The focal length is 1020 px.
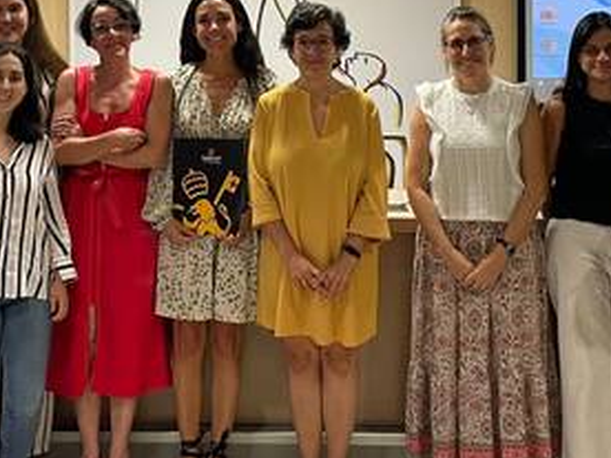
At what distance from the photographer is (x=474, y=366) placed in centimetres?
301

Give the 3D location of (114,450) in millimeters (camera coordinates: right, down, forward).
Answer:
(-581, 672, 3059)

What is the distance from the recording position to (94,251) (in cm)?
293

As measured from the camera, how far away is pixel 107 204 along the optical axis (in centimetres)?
292

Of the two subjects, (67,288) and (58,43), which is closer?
(67,288)

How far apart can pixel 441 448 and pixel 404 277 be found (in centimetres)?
56

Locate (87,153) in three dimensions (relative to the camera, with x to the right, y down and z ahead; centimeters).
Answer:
(-62, -21, 285)

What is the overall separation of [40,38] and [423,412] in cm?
161

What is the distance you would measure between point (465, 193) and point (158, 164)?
880mm

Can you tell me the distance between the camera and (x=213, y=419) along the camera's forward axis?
308cm

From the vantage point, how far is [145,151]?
288 cm

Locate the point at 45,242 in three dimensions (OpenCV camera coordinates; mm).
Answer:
(-722, 37, 2791)

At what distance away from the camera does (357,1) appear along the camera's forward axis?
5634mm

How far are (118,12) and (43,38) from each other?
0.29m

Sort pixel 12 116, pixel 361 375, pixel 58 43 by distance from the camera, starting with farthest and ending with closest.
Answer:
pixel 58 43 > pixel 361 375 > pixel 12 116

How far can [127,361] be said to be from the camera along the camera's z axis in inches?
117

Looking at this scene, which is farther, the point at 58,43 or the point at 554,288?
the point at 58,43

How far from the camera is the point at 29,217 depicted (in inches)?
108

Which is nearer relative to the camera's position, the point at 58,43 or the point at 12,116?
the point at 12,116

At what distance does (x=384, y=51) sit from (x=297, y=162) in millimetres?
2970

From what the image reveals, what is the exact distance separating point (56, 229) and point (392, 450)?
1.30 metres

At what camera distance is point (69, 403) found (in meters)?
3.33

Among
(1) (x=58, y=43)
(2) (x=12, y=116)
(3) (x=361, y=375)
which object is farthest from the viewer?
(1) (x=58, y=43)
